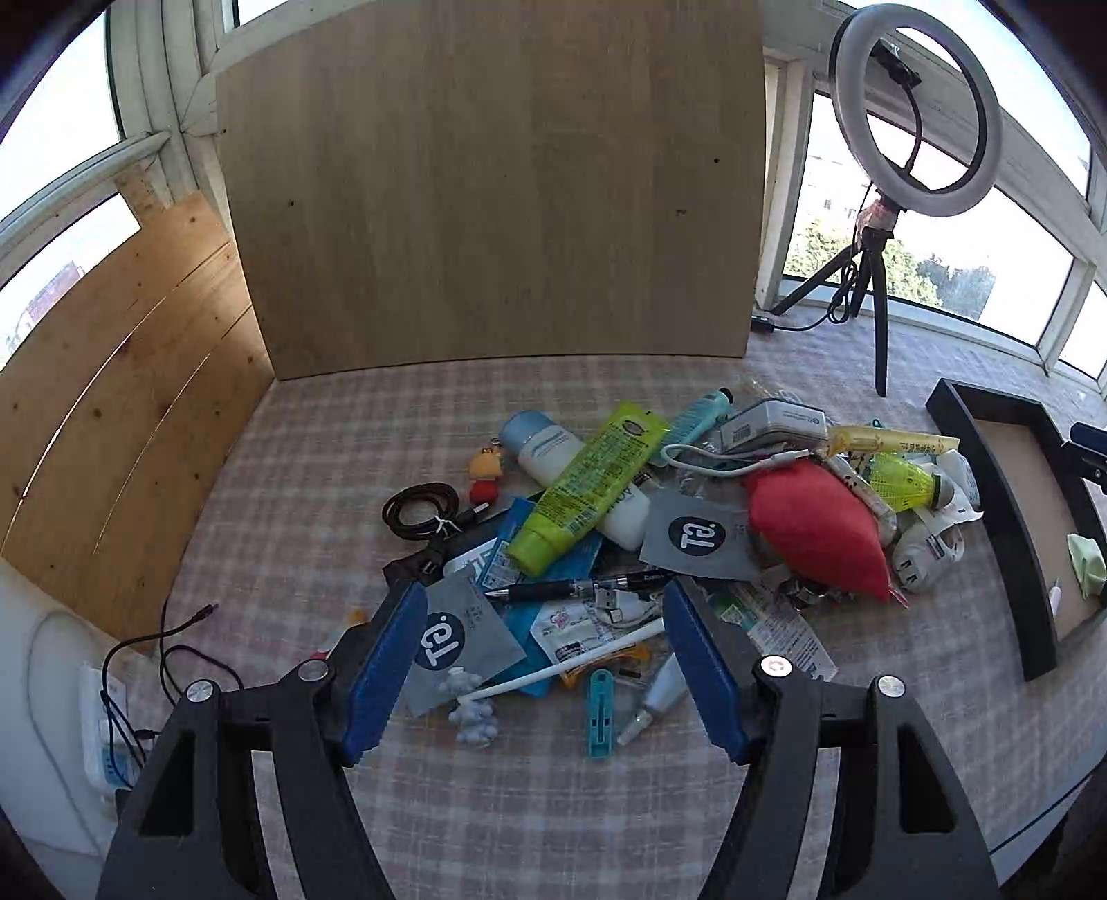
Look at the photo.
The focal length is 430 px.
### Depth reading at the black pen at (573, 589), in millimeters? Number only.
249

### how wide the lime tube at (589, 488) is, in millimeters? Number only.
43

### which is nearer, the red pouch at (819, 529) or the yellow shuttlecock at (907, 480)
red pouch

